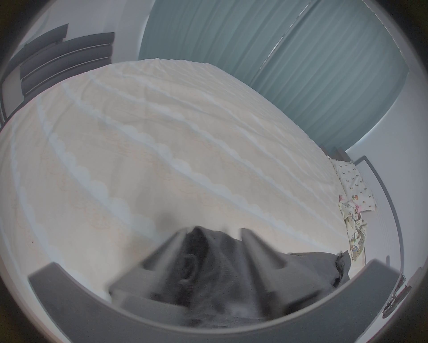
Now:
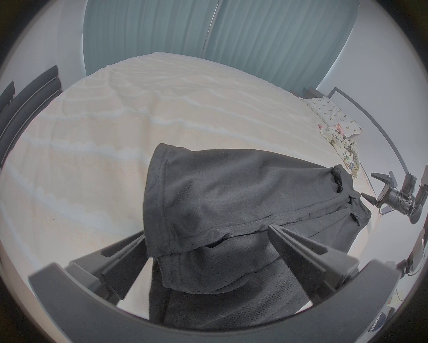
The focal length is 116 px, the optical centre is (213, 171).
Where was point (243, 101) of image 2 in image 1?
[282, 161]
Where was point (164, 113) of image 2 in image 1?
[193, 159]
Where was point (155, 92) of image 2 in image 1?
[193, 118]
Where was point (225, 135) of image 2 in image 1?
[253, 216]
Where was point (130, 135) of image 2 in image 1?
[138, 184]
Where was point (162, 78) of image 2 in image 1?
[206, 100]
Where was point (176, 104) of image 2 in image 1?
[211, 149]
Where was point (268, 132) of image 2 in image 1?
[296, 212]
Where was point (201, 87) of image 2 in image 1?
[245, 128]
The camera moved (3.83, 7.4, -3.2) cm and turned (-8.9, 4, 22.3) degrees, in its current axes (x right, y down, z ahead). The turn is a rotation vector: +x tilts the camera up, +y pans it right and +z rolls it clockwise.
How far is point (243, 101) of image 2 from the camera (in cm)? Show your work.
Match in image 1: (282, 161)
Lens distortion: too large to triangulate
Depth ≈ 29.5 cm
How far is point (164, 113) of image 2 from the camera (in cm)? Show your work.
Match in image 1: (193, 159)
Lens distortion: too large to triangulate
Depth ≈ 17.5 cm
